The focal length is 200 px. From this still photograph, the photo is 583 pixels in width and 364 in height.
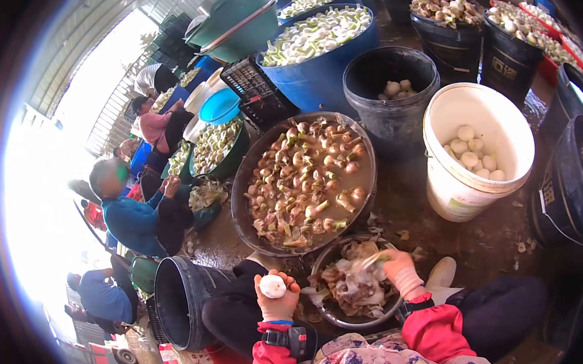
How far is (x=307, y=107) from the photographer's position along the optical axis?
3.077 feet

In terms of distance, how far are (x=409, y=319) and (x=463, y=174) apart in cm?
31.5

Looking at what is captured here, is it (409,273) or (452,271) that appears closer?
(409,273)

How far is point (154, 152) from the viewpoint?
1.92 metres

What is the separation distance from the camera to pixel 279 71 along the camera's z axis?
72.4 cm

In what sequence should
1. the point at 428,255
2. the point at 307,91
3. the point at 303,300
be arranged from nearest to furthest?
the point at 428,255
the point at 303,300
the point at 307,91

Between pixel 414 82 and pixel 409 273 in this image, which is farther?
pixel 414 82

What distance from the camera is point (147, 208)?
3.004ft

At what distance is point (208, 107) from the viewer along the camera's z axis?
4.242ft

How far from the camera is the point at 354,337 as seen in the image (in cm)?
34.5

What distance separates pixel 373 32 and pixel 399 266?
2.725ft

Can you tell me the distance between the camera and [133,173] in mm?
1894

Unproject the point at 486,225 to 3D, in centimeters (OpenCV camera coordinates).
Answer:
(68.9, 15.7, 43.5)

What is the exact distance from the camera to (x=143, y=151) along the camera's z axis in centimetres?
194.0

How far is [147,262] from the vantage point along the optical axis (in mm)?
1223

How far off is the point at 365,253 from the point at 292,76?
69.9 centimetres

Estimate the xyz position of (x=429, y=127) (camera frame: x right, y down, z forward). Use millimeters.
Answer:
(303, -125, 353)

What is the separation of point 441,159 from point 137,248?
1.71 metres

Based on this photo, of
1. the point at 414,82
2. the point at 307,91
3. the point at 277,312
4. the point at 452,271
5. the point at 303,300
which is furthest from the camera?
the point at 307,91

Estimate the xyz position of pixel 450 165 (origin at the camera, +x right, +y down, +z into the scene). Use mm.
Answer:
(322, -36, 307)

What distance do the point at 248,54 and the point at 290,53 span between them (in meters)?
0.37

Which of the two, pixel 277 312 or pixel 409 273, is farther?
pixel 277 312

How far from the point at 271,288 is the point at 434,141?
482mm
